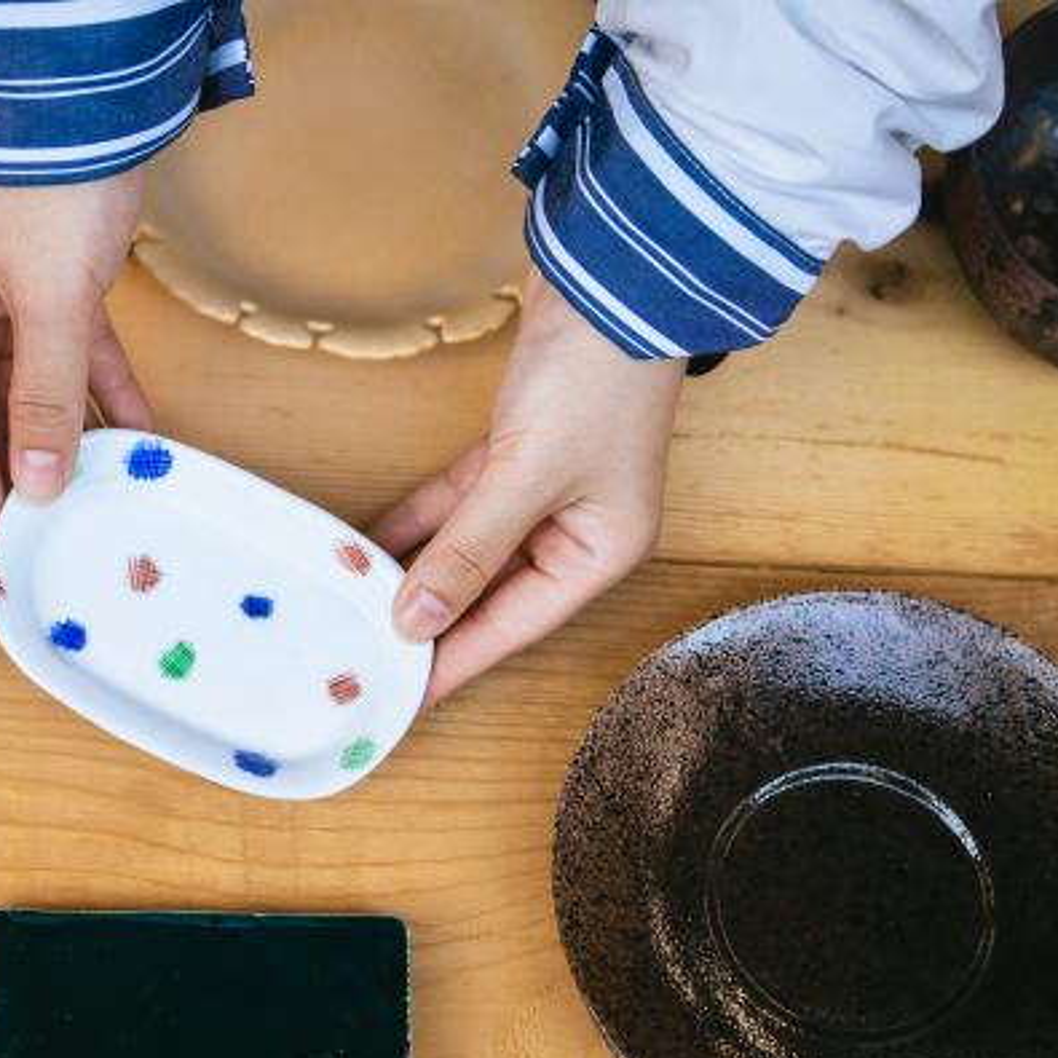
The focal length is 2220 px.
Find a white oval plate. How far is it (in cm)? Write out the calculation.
Position in the image: (210, 617)
Endpoints: (6, 515), (408, 724)
Span in the image = sqrt((408 - 6)**2 + (724 - 515)**2) = 453 px
Real span ~ 15.1 cm
Distance from the camera = focal length * real span / span in the image = 2220 * 15.1 / 453 = 74.0 cm
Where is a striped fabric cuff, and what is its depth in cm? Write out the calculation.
Position in the image: (649, 223)
Endpoints: (550, 111), (753, 344)
Span in the image = sqrt((753 - 550)**2 + (344 - 111)**2) = 309 px
Real span ~ 9.5 cm
Distance from the camera = focal length * real span / span in the image = 2220 * 9.5 / 309 = 68.3 cm
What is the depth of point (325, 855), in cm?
74.3
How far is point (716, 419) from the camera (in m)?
0.782
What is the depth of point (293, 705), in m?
0.737
